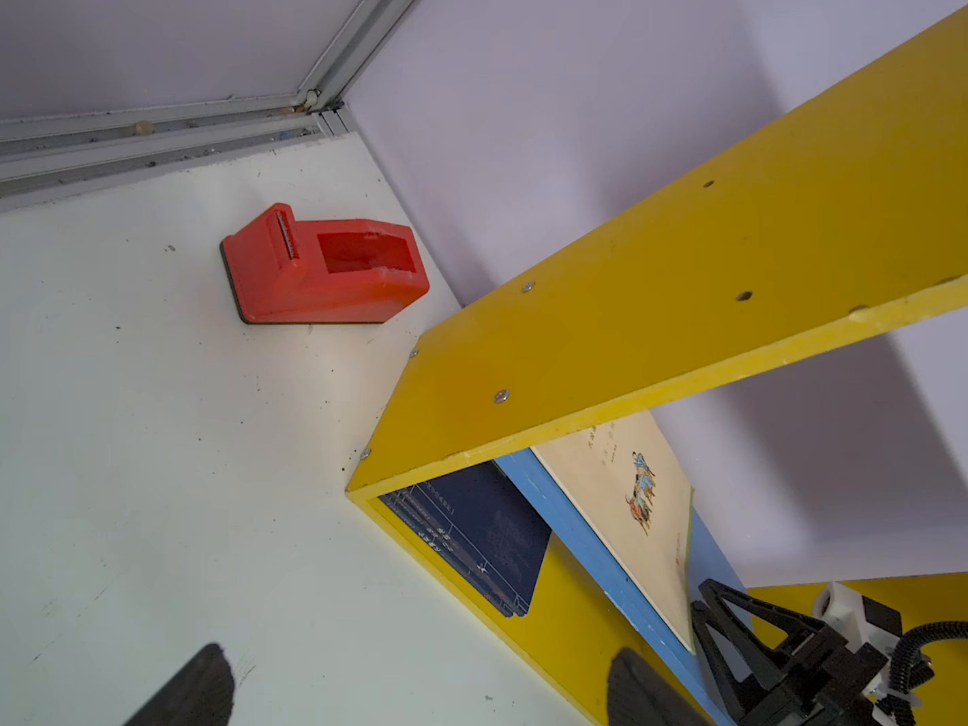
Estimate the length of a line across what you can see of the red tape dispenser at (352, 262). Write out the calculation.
Real size ≈ 16.0 cm
Opposite edges: (226, 263), (422, 262)
Apparent size = √((422 - 226)² + (263 - 262)²) = 196 px
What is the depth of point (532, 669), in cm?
46.6
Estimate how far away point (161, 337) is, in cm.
29.6
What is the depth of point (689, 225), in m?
0.274
